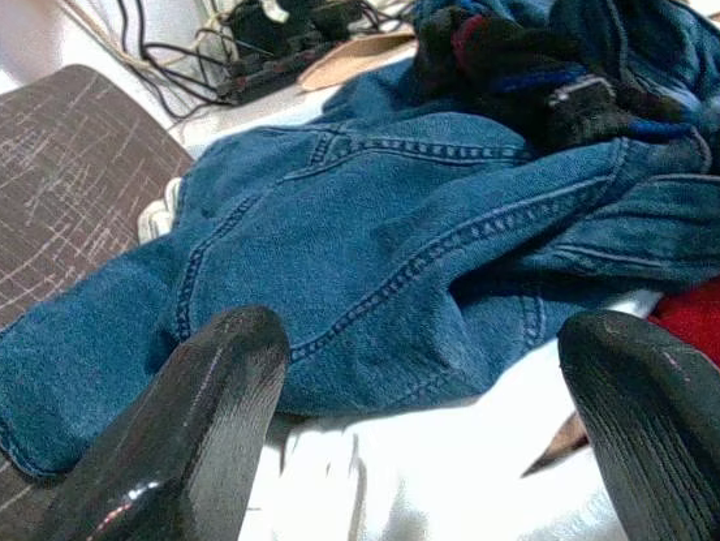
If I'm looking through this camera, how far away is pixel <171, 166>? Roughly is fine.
About 48 cm.
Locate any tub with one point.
No tub in view, so I can't say.
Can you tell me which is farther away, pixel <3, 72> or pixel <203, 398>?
Pixel <3, 72>.
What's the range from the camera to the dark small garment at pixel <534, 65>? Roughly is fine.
About 25 cm.
